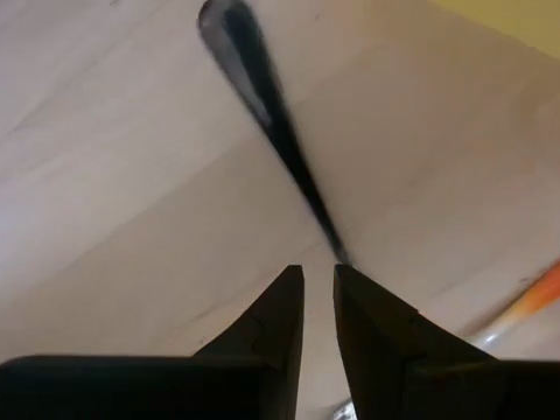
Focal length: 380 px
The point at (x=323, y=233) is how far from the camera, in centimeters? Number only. 14.4
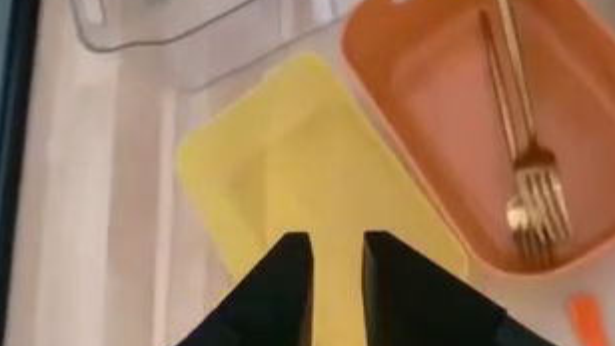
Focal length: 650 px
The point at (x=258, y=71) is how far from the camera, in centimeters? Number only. 52.2
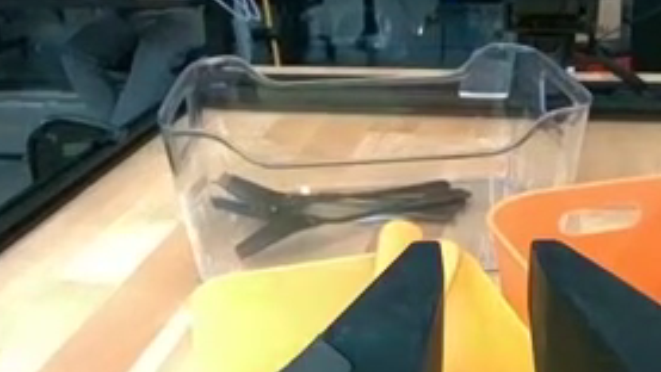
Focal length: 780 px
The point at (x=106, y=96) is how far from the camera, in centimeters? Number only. 271.6
